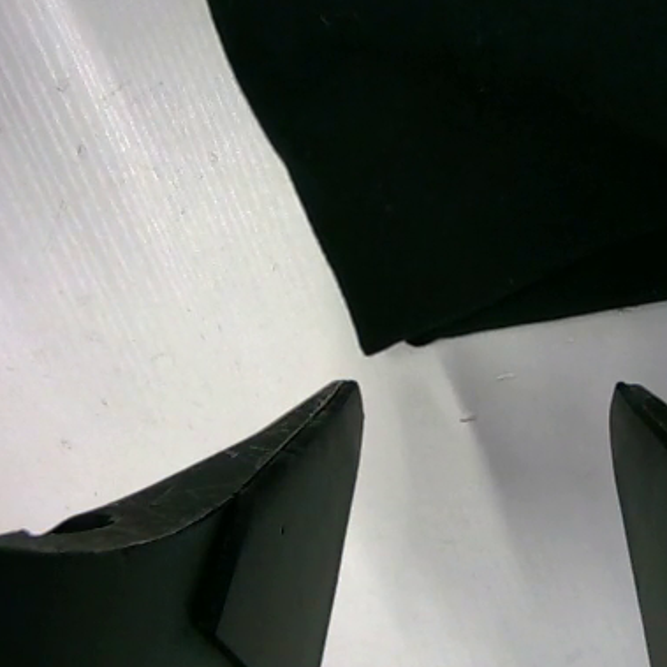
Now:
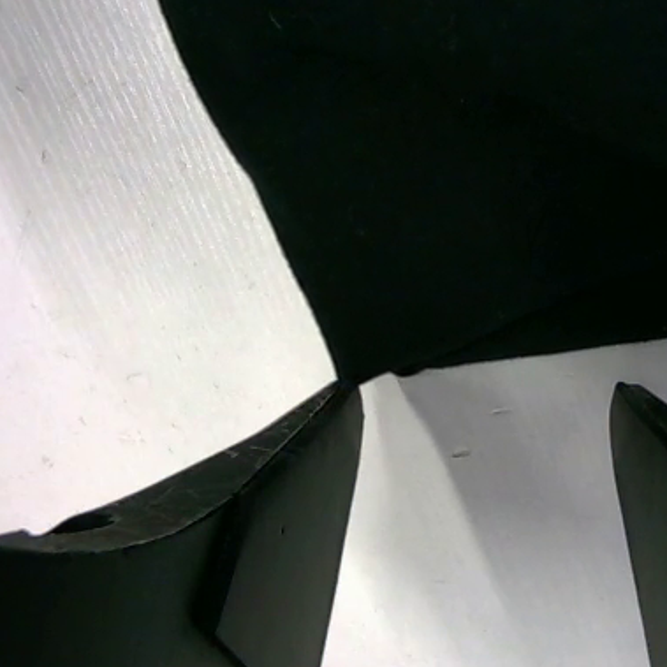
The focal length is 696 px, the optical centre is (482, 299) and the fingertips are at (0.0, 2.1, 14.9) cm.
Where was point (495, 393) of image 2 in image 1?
[500, 359]
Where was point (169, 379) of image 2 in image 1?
[193, 358]
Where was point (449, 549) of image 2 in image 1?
[456, 510]
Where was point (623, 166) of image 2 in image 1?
[614, 150]
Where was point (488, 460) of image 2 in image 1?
[493, 424]
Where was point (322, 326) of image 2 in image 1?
[347, 297]
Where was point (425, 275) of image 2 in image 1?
[438, 250]
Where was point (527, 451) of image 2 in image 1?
[529, 413]
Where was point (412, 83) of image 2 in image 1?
[429, 79]
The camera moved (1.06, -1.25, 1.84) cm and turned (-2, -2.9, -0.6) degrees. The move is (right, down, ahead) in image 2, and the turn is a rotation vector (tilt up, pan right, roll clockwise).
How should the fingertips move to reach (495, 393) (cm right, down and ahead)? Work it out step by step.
In image 1: (500, 359)
Lens distortion: small
Corrected for the turn = (500, 359) rotated by (2, 2.9, 0.6) degrees = (535, 335)
Disparity in y = 335 - 393 = -58 px
Pixels from centre = 335 - 299 = 36 px
Depth = (focal length · move down - pixels from centre · move ahead) / disparity = (696 · (-1.25) - 36 · 1.84) / (-58) = (-870 - 66.24) / (-58) = -936.24 / (-58) = 16.1 cm
Right of the camera = (x - centre x) · depth / focal length = (495 - 482) · 16.1 / 696 = 0.3 cm
Down from the camera = (y - centre y) · depth / focal length = (393 - 299) · 16.1 / 696 = 2.2 cm
From the fingertips = (right, down, depth) - fingertips = (0.3, 2.2, 16.1) - (0.0, 2.1, 14.9) = (0.3, 0.1, 1.2) cm
If I closed now, would that point be between the fingertips? maybe
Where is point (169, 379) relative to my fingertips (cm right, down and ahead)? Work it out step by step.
In image 1: (193, 358)
Lens distortion: small
Corrected for the turn = (193, 358) rotated by (2, 2.9, 0.6) degrees = (234, 330)
Disparity in x = 234 - 169 = 65 px
Pixels from centre = 234 - 482 = -248 px
Depth = (focal length · move right - pixels from centre · move ahead) / disparity = (696 · 1.06 - (-248) · 1.84) / 65 = (737.76 - (-456.32)) / 65 = 1194.08 / 65 = 18.4 cm
Right of the camera = (x - centre x) · depth / focal length = (169 - 482) · 18.4 / 696 = -8.3 cm
Down from the camera = (y - centre y) · depth / focal length = (379 - 299) · 18.4 / 696 = 2.1 cm
From the fingertips = (right, down, depth) - fingertips = (-8.3, 2.1, 18.4) - (0.0, 2.1, 14.9) = (-8.3, 0.0, 3.5) cm
If I closed now, would that point be between the fingertips? no
